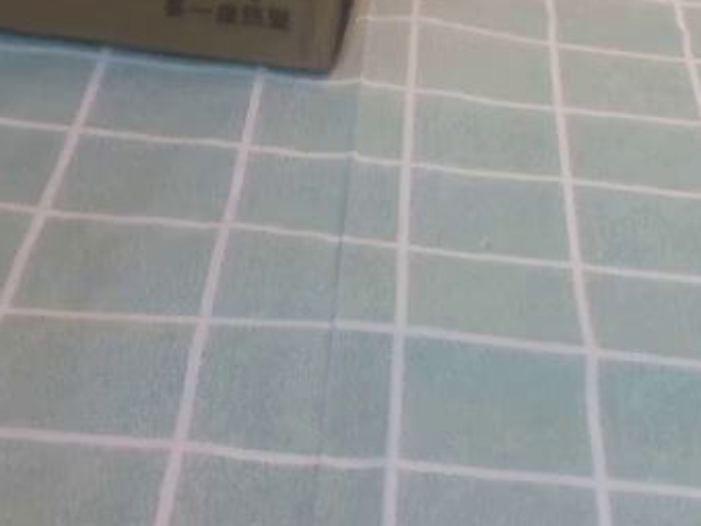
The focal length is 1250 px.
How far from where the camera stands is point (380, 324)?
319 mm

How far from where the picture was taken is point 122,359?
0.304m

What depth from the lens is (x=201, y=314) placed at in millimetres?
317

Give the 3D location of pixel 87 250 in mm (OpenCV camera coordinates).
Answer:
(-68, -3, 335)

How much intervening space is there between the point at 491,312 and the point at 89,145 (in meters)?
0.129

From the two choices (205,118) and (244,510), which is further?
(205,118)

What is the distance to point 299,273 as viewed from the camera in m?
0.333

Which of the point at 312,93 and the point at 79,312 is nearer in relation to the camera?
the point at 79,312

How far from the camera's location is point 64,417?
0.289 m

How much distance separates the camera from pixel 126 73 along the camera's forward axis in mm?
403

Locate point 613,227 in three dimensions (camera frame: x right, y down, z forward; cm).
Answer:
(7.6, -1.0, 36.0)

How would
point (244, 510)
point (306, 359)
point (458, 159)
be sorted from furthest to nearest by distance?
point (458, 159) → point (306, 359) → point (244, 510)

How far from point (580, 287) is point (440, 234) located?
0.043 metres

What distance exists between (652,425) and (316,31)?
0.557 feet

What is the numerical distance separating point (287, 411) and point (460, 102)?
149 mm

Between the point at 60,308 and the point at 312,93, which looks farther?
the point at 312,93

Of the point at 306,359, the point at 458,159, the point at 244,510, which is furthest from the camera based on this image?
the point at 458,159

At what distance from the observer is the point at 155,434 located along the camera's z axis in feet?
0.938

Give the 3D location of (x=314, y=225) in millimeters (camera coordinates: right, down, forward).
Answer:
(-10, -10, 349)

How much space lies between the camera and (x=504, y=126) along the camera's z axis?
1.300 ft

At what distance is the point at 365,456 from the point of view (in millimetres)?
285

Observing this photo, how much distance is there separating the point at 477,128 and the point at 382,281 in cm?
8.3

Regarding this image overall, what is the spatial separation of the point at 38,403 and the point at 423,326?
3.74 inches
